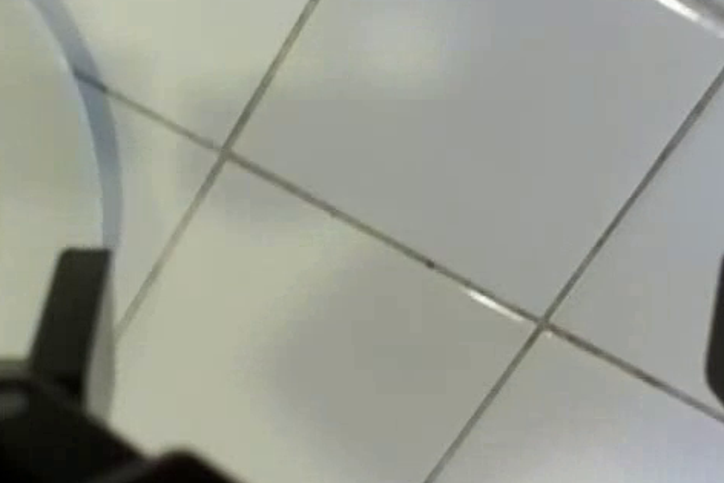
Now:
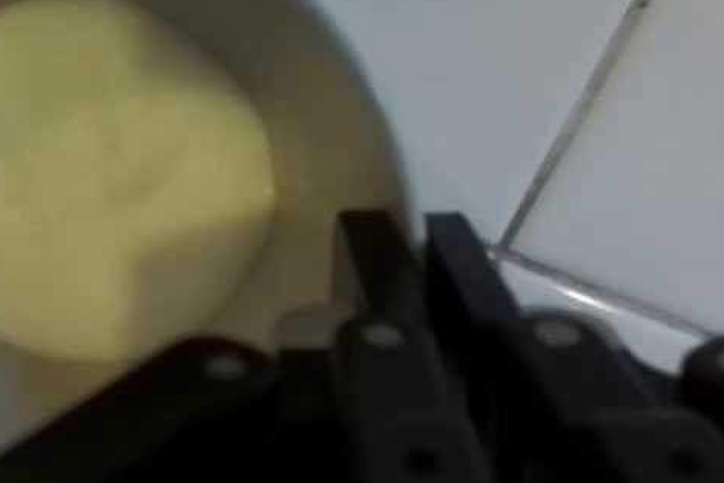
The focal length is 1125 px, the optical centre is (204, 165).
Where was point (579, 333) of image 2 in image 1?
on the gripper
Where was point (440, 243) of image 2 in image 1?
on the gripper
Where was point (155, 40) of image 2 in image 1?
out of view
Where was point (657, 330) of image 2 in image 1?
out of view
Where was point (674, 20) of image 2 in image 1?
out of view
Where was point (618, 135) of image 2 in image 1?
out of view
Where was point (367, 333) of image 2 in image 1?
on the gripper
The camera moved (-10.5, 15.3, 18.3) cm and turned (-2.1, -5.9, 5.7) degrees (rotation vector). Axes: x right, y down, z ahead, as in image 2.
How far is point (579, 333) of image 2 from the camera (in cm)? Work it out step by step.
In image 1: it moves with the camera, so can't triangulate
Estimated depth ≈ 12.9 cm
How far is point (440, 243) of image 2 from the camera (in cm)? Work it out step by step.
In image 1: it moves with the camera, so can't triangulate
Estimated depth ≈ 15.7 cm
